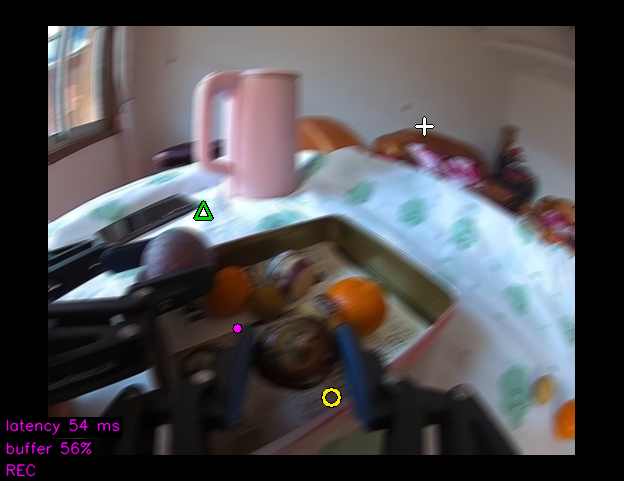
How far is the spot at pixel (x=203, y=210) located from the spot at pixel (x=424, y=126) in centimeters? 311.5cm
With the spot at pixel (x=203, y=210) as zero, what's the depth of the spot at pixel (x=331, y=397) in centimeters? -19.2cm
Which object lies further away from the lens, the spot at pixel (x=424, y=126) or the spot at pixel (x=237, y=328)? the spot at pixel (x=424, y=126)
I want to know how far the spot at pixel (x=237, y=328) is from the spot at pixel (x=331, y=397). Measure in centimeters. 8.6cm
